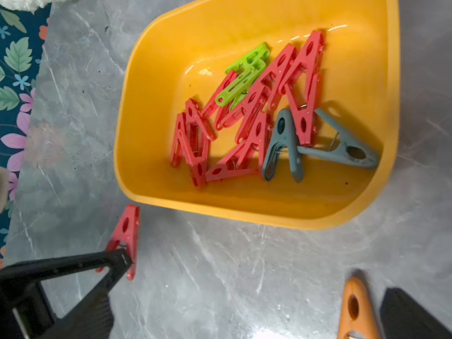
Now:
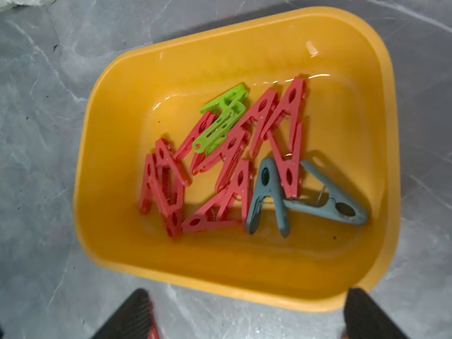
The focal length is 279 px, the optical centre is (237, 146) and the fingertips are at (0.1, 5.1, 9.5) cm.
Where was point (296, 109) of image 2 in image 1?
[312, 61]
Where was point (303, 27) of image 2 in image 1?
out of view
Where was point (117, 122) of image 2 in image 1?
[153, 85]
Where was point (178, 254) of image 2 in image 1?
[202, 198]
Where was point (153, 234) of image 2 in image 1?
[182, 184]
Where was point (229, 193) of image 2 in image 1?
[248, 144]
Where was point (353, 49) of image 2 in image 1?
out of view
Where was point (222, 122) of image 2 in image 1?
[243, 77]
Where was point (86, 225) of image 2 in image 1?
[123, 168]
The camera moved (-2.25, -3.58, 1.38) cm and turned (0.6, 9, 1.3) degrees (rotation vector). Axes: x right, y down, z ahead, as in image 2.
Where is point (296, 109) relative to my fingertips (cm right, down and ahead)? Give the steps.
Match in image 1: (312, 61)
Lens distortion: small, but non-square pixels can throw off triangulation
Estimated depth ≈ 22.1 cm
Right of the camera ≈ 4.7 cm
Down from the camera ≈ -2.7 cm
From the fingertips = (right, down, depth) − fingertips = (4.7, -2.7, 22.1) − (0.1, 5.1, 9.5) = (4.6, -7.8, 12.6) cm
Would the fingertips close on that exact spot? no
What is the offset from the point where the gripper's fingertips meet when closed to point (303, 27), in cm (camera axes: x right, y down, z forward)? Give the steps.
Match in image 1: out of view, so can't triangulate
Estimated depth ≈ 18.4 cm
Right of the camera ≈ 4.3 cm
Down from the camera ≈ -7.3 cm
From the fingertips = (right, down, depth) − fingertips = (4.3, -7.3, 18.4) − (0.1, 5.1, 9.5) = (4.2, -12.4, 8.9) cm
Would the fingertips close on that exact spot? no
